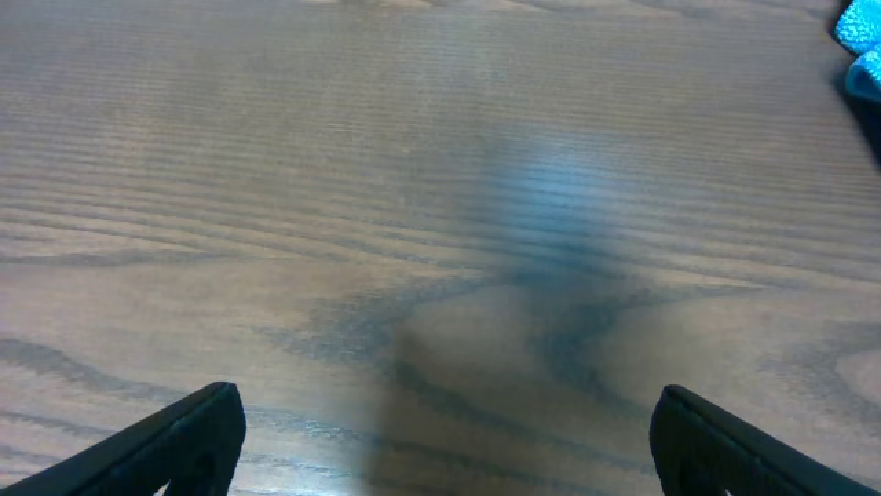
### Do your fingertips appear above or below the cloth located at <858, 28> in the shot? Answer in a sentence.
In the shot, the fingertips are below the cloth located at <858, 28>.

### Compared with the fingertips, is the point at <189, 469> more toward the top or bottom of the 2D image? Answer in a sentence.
The point at <189, 469> is closer to the bottom edge than the fingertips.

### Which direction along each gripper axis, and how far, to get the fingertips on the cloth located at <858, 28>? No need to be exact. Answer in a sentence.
I'd say 10 inches to the right, 3 inches up and 9 inches forward.

